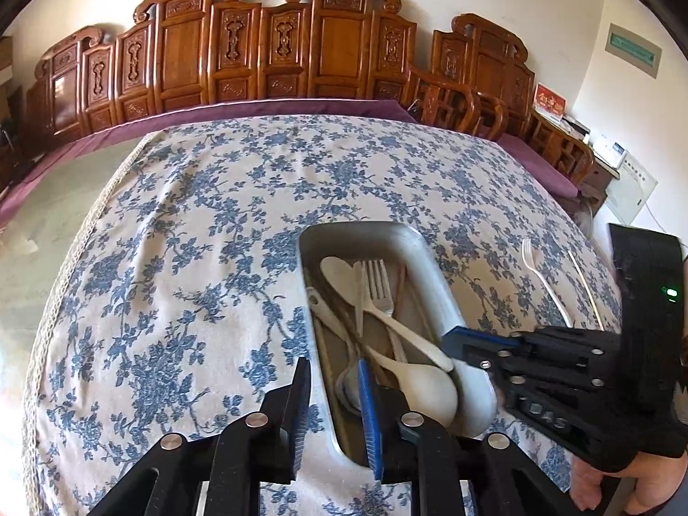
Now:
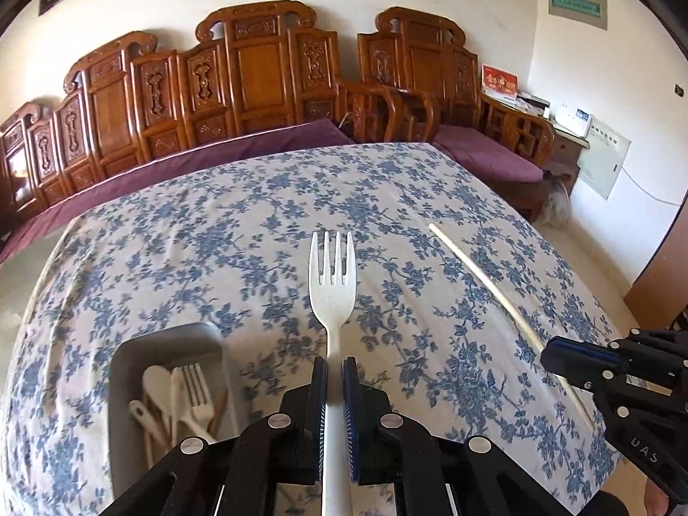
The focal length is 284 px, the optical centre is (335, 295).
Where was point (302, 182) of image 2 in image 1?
[410, 147]
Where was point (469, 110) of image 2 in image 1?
[518, 121]
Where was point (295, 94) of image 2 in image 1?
[369, 71]
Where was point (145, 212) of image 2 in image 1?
[253, 136]
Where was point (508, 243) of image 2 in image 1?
[564, 234]
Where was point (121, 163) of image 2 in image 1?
[182, 100]
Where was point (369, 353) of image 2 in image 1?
[497, 281]
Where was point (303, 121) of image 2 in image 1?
[371, 98]
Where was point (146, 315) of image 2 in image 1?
[290, 219]
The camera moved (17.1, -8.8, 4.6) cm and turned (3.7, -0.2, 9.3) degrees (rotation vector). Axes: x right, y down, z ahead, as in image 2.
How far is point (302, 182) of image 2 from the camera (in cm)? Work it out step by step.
Same point in image 1: (410, 147)
Lens distortion: too large to triangulate
Estimated depth: about 49.7 cm
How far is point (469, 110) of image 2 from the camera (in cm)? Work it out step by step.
Same point in image 1: (518, 121)
Lens distortion: too large to triangulate
Estimated depth: about 118.4 cm
